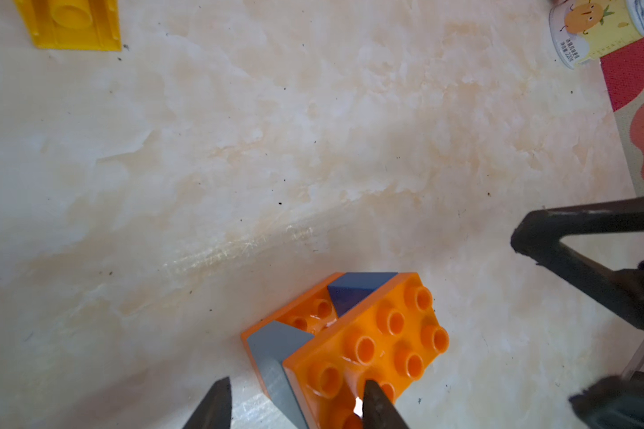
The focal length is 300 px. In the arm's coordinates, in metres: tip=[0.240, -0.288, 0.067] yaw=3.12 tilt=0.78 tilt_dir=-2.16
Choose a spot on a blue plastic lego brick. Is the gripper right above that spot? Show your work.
Blue plastic lego brick: at (351, 294)
Spot straight below the gripper: (296, 391)
Offset right in the image ≈ 0.042 m
Offset up in the image ≈ 0.027 m
Image right, in the arm's axes = (cos(yaw), sin(yaw)) = (cos(3.12), sin(3.12)) = (-1.000, 0.022)
Image up, in the arm's axes = (-sin(yaw), cos(yaw)) = (-0.022, -1.000)
Move = offset right × image right + offset up × image up = 0.042 × (-1.000, 0.022) + 0.027 × (-0.022, -1.000) = (-0.043, -0.026) m
Goal = tip + move = (0.240, -0.288) + (-0.043, -0.026) = (0.197, -0.314) m
Distance to move = √((-0.043)² + (-0.026)²) = 0.050 m
Lined up (within 0.02 m)? 0.050 ≥ 0.02, so no
